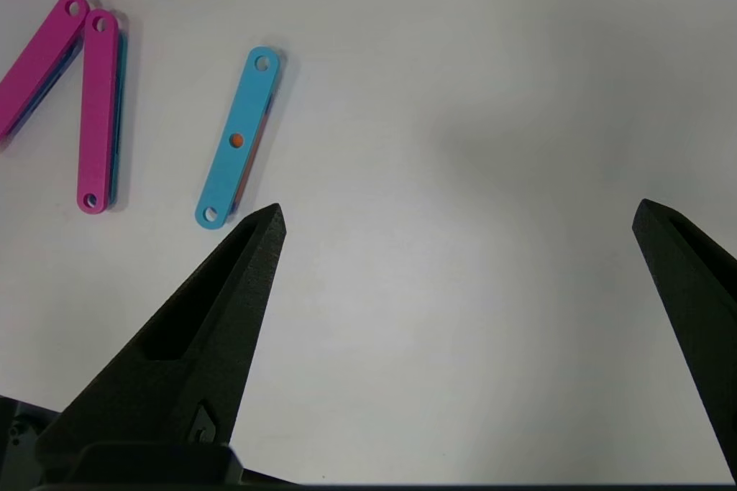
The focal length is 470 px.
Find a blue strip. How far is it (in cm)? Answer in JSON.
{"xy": [258, 80], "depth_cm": 28.7}
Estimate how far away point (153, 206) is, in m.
0.32
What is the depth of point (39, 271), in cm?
32.7
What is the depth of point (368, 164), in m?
0.30
